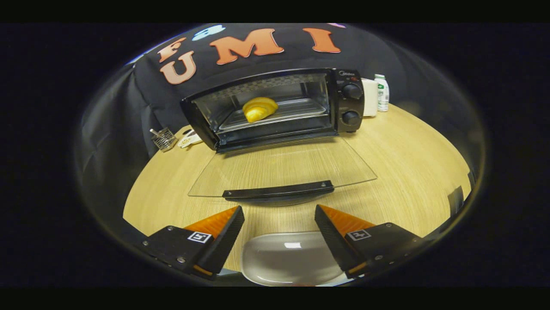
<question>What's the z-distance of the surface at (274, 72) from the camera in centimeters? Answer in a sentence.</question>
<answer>The surface at (274, 72) lies at roughly 20.6 cm from the camera.</answer>
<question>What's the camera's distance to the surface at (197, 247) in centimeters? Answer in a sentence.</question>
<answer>In camera coordinates, the surface at (197, 247) has a depth of 6.0 cm.</answer>
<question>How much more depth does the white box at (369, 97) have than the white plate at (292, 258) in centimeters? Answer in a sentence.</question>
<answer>From the viewpoint, the white box at (369, 97) is farther than the white plate at (292, 258) by approximately 17.0 cm.</answer>
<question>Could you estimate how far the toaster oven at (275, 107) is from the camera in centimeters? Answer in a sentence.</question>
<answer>The toaster oven at (275, 107) lies at roughly 32.0 cm from the camera.</answer>
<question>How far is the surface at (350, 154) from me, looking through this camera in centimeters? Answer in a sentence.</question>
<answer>The surface at (350, 154) has a depth from the camera of 26.0 cm.</answer>
